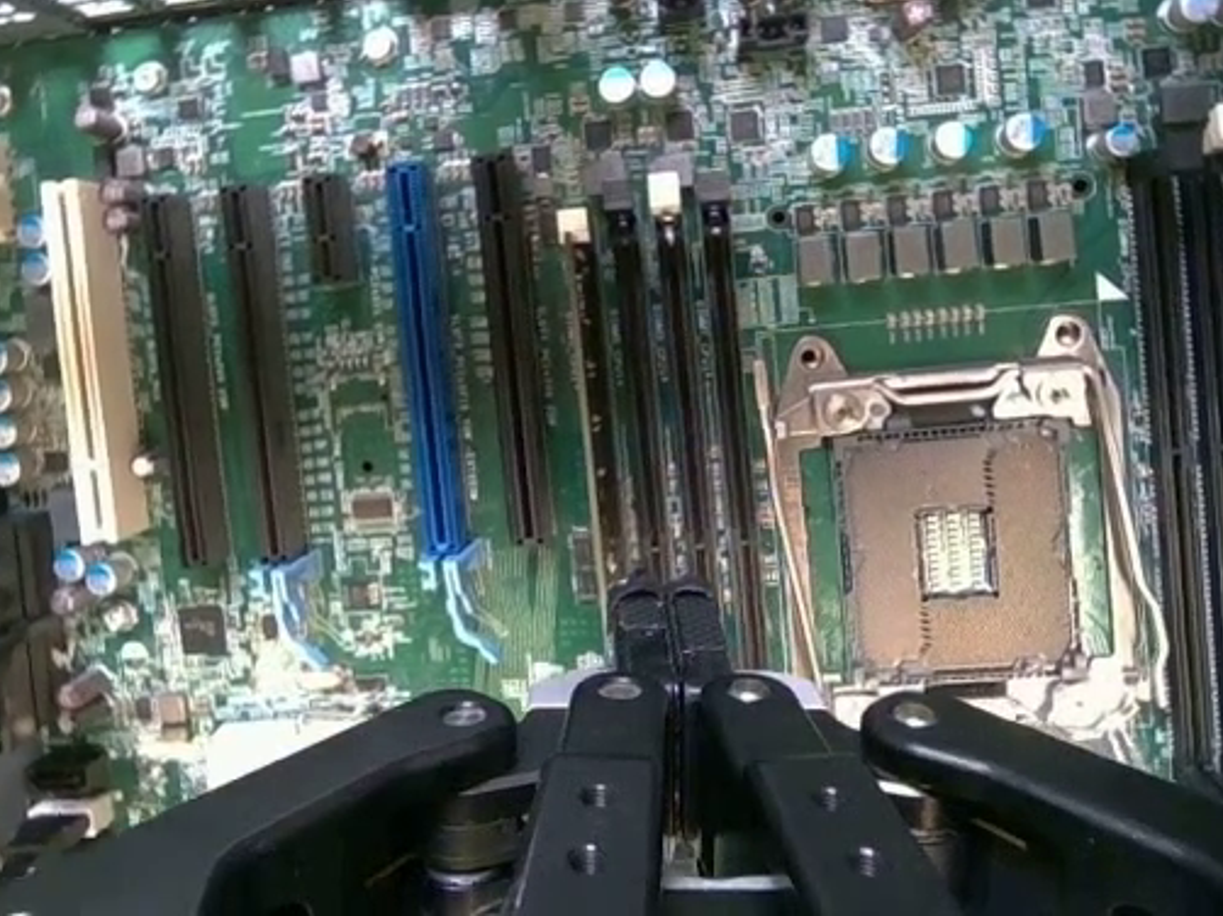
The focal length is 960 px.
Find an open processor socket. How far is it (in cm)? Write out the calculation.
Location: (953, 539)
Endpoints: (788, 554), (1133, 529)
Size in pixels = √((1133 − 788)² + (554 − 529)²) = 346 px
Actual size ≈ 7.5 cm
Depth = focal length × actual size / size in pixels = 960 × 7.5 / 346 = 20.8 cm
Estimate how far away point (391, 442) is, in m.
0.232
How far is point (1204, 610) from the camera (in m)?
0.211
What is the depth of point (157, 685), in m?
0.241
